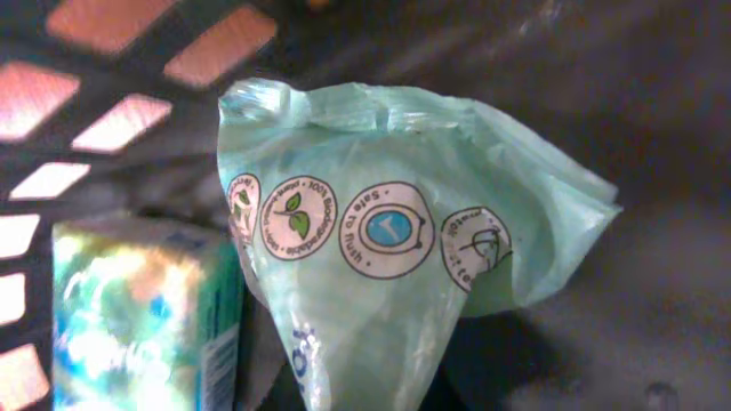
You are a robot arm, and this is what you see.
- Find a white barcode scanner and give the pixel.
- not found
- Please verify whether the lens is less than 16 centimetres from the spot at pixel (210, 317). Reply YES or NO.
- YES
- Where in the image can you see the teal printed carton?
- (138, 308)
